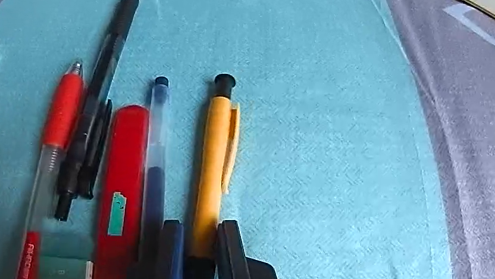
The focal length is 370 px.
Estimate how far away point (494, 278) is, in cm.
11.0
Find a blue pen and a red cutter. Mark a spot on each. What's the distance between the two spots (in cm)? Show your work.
Blue pen: at (156, 148), depth ≈ 14.5 cm
Red cutter: at (122, 172), depth ≈ 13.6 cm
Gap across the image ≈ 1.5 cm
Depth gap = 14.5 - 13.6 = 0.9 cm
Straight-line distance = √(gap across the image² + depth gap²) = √(1.5² + 0.9²) = 1.7 cm
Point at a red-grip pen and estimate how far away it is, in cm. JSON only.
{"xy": [59, 124], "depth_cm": 14.4}
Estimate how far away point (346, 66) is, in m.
0.171
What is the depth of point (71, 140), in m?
0.142
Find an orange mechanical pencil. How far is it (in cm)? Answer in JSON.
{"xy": [214, 148], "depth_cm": 14.0}
